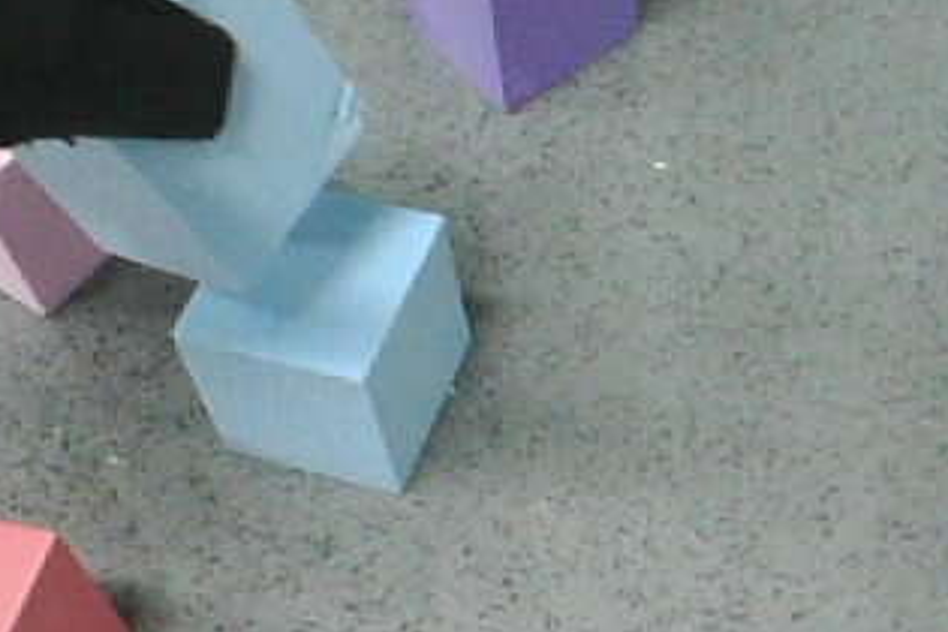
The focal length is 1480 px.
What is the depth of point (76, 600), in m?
0.396
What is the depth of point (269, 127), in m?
0.365
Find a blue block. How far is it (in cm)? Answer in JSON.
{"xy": [326, 365], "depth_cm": 39.9}
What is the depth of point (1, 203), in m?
0.458
